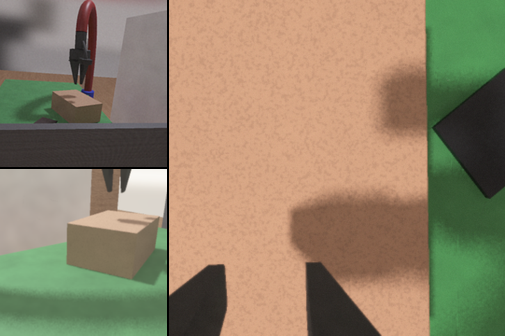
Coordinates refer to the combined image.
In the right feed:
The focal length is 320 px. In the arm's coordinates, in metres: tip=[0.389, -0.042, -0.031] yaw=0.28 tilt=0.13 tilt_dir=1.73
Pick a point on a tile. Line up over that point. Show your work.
Tile: pixel (497, 132)
Spot straight below the gripper: (274, 232)
Error right in the image ≈ 0.167 m
Error up in the image ≈ 0.050 m
Image right, in the arm's axes = (cos(yaw), sin(yaw)) = (cos(0.28), sin(0.28)) = (0.961, 0.276)
Image up, in the arm's axes = (-sin(yaw), cos(yaw)) = (-0.276, 0.961)
Move = error right × image right + error up × image up = 0.167 × (0.961, 0.276) + 0.050 × (-0.276, 0.961) = (0.147, 0.094) m
Target = tip + move = (0.389, -0.042) + (0.147, 0.094) = (0.536, 0.052) m
Length of the move = √(0.147² + 0.094²) = 0.174 m
Already lined up (within 0.02 m)? 0.174 ≥ 0.02, so no
